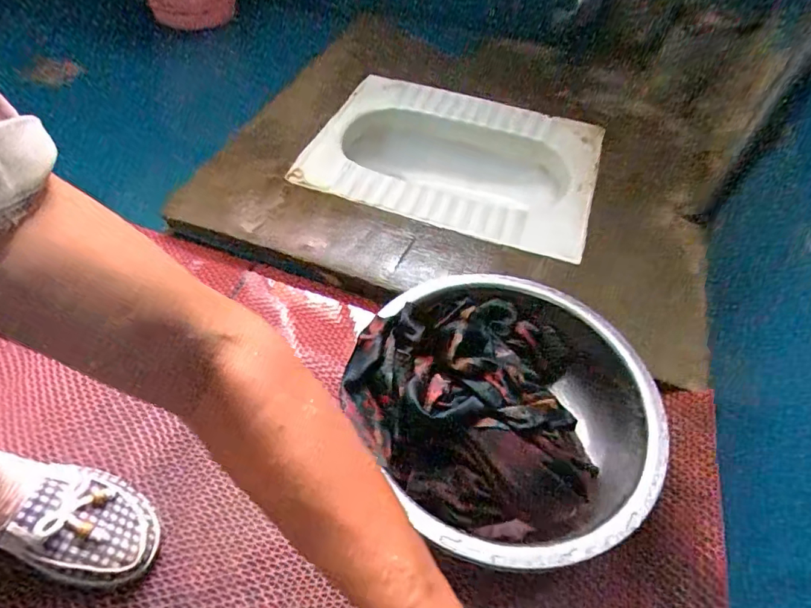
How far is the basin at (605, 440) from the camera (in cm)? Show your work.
Edge pixels: (518, 276), (518, 571)
Actual size: about 31.7 cm
Size in pixels = 571 - 276 = 295 px
Focal length: about 480 px
Distance from the camera = focal length * actual size / size in pixels = 480 * 31.7 / 295 = 51.6 cm
